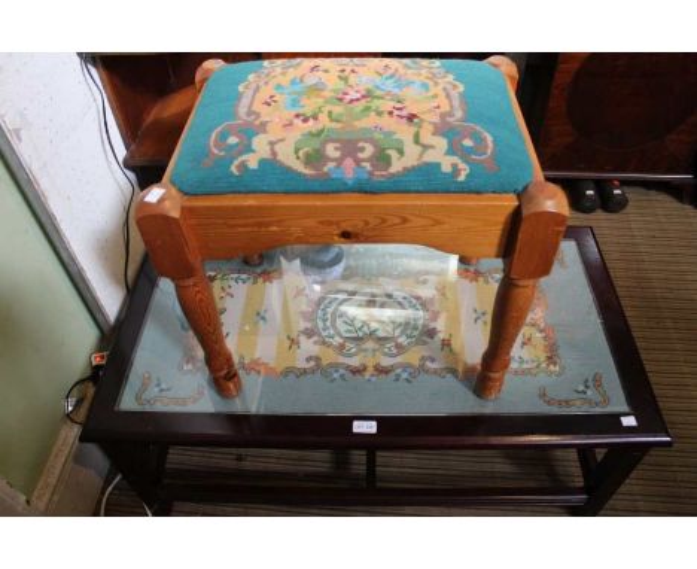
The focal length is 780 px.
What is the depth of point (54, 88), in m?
1.177
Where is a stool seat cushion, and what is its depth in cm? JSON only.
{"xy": [352, 130], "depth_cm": 94.2}
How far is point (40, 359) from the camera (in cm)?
118.7
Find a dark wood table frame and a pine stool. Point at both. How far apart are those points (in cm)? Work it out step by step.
Dark wood table frame: pixel (395, 434), depth ≈ 108.3 cm
Pine stool: pixel (353, 179), depth ≈ 90.0 cm
Gap in the image plane ≈ 33.6 cm
Depth gap = 108.3 - 90.0 = 18.3 cm
Straight-line distance = sqrt(gap in the image plane^2 + depth gap^2) = sqrt(33.6^2 + 18.3^2) = 38.3 cm
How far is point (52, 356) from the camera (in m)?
1.214
